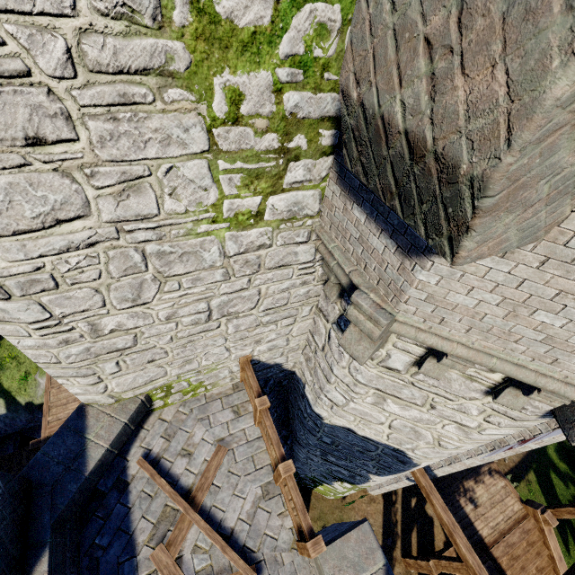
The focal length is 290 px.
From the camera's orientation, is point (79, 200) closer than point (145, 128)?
No

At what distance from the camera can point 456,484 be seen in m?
10.4

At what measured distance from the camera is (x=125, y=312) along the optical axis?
150 inches

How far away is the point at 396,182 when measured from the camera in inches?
76.3

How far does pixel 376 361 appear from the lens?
4.72m

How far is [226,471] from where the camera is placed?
580 centimetres

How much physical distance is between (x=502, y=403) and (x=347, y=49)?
4590mm

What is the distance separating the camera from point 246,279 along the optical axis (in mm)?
4328

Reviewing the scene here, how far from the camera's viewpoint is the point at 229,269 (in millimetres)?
4020

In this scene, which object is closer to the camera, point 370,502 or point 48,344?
point 48,344

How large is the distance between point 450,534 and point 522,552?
15.5 ft

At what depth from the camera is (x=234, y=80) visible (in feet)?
7.81

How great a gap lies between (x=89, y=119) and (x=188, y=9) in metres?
1.05

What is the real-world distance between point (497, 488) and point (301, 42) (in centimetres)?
1454

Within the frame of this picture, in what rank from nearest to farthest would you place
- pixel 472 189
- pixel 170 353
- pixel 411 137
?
pixel 472 189
pixel 411 137
pixel 170 353

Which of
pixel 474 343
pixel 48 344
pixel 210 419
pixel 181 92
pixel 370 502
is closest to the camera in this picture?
pixel 181 92

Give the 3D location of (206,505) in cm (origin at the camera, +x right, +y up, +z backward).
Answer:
(-153, -410, -541)

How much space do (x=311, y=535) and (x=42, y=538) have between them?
3912mm

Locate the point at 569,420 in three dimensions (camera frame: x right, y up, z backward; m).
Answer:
(3.75, -1.78, -3.83)

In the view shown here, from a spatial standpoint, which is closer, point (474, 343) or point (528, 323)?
point (528, 323)

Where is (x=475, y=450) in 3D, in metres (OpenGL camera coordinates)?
(4.98, -4.31, -7.60)

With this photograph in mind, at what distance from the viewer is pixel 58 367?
4.18 metres

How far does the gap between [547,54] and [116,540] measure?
7579mm
